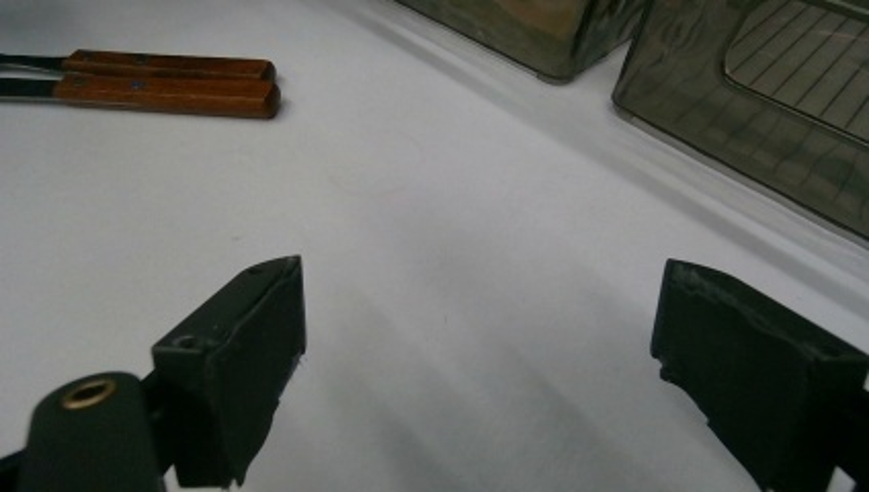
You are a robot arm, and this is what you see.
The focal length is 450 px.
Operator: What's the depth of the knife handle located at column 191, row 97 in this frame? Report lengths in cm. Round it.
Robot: Somewhere near 19 cm.
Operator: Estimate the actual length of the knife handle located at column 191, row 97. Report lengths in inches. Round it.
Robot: Somewhere around 4 in.
